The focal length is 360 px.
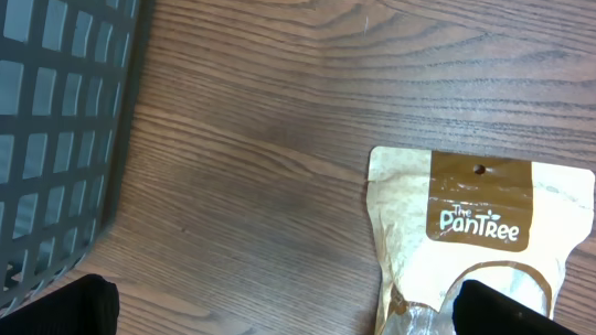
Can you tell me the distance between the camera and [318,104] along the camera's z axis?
11.30 inches

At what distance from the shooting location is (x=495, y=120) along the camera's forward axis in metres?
0.269

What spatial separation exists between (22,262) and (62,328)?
180mm

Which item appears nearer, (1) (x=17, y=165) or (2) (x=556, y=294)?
(1) (x=17, y=165)

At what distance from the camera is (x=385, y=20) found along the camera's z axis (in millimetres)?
273

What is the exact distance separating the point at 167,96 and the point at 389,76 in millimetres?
185

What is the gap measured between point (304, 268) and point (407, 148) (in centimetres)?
13.0

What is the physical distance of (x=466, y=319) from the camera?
0.092 m

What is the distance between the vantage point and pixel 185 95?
30.3 cm

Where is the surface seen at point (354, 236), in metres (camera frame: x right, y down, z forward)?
(0.046, 0.056, 0.293)

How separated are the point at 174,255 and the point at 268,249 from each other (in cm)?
8.8

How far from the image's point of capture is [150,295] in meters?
0.329

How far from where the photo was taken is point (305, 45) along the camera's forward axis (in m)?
0.284

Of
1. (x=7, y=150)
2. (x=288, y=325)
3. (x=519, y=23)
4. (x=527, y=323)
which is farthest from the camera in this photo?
(x=288, y=325)

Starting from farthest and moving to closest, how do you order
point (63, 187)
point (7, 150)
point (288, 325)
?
point (288, 325) > point (63, 187) > point (7, 150)

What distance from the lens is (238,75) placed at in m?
0.294

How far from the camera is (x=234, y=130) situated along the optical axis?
0.300 metres

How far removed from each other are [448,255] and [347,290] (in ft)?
0.290

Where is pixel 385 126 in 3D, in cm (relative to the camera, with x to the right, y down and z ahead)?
(6.8, -3.2, 28.1)

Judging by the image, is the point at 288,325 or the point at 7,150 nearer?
the point at 7,150

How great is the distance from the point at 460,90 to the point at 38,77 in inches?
10.75

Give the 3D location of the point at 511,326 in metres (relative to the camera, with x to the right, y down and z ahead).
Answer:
(0.044, 0.033, 0.075)

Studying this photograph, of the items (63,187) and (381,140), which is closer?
(63,187)
